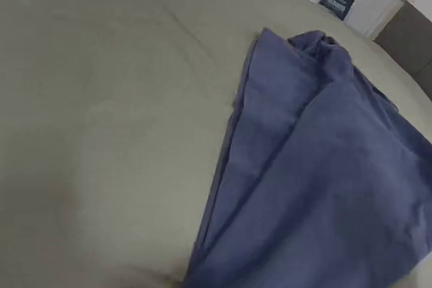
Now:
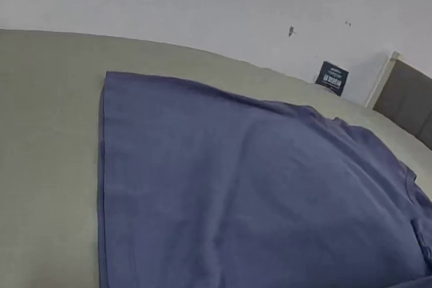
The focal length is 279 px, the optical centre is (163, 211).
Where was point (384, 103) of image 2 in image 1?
[387, 38]
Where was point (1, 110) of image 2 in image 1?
out of view
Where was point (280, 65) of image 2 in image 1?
out of view
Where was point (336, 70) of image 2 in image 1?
out of view
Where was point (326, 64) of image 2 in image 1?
out of view
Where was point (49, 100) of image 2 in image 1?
out of view
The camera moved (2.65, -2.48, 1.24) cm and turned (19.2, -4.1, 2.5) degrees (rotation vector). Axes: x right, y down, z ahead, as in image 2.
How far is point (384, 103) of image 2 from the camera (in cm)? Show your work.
Same point in image 1: (387, 38)
Lens distortion: too large to triangulate
Depth by eye ~ 99.8 cm
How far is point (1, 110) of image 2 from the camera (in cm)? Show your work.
Same point in image 1: out of view, so can't triangulate
Depth by eye ~ 30.1 cm
